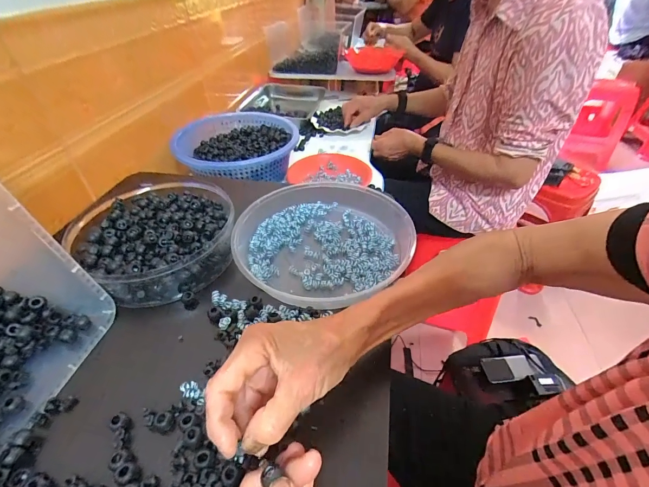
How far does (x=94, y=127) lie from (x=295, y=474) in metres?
0.597

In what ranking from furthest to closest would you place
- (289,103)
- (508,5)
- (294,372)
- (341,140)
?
(289,103)
(341,140)
(508,5)
(294,372)

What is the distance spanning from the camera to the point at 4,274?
346 millimetres

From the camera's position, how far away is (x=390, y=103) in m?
0.962

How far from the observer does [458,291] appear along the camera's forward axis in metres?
0.306

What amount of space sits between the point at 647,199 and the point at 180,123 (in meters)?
1.891

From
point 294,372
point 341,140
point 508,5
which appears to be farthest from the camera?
point 341,140

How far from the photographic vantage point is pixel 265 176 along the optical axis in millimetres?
692

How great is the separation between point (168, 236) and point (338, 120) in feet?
2.527

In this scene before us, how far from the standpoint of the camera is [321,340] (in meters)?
0.228

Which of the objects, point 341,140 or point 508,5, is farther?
point 341,140

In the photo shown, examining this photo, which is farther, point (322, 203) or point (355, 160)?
point (355, 160)

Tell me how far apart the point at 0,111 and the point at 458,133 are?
82.9 cm

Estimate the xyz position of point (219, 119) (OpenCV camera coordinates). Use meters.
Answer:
(-0.283, -0.334, 0.859)

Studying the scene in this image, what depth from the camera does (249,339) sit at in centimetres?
23.2

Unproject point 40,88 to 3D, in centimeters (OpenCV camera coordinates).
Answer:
(-38.9, -21.3, 43.8)

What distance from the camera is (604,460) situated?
21.4cm

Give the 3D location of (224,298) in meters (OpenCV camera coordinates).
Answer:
(-0.116, 0.064, 0.372)

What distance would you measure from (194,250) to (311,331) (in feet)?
0.746

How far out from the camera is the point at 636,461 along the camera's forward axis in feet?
0.629

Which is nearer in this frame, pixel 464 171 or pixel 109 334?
pixel 109 334

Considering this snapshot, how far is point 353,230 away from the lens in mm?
459

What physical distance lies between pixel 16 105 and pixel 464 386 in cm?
89.9
